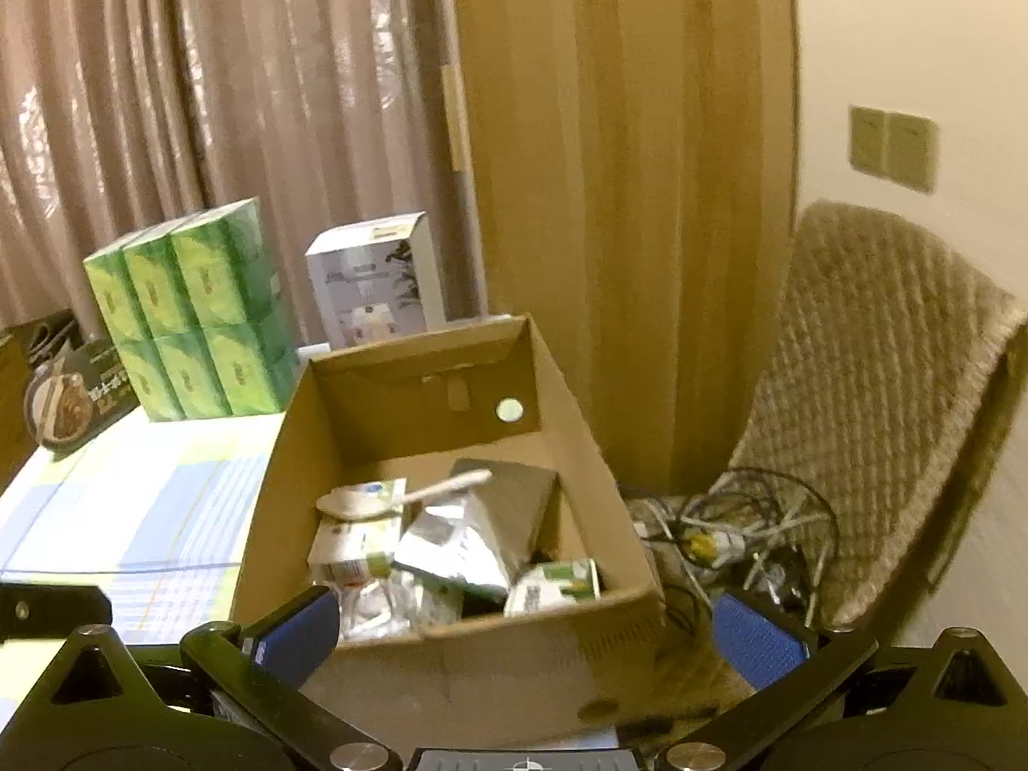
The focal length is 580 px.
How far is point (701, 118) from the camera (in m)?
0.703
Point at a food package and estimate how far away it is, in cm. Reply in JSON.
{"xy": [474, 541], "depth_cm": 38.3}
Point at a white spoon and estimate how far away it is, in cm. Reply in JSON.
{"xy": [343, 503], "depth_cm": 46.5}
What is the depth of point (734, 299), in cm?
88.3
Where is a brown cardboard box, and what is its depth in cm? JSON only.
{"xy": [402, 406], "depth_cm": 54.2}
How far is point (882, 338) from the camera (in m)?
0.570
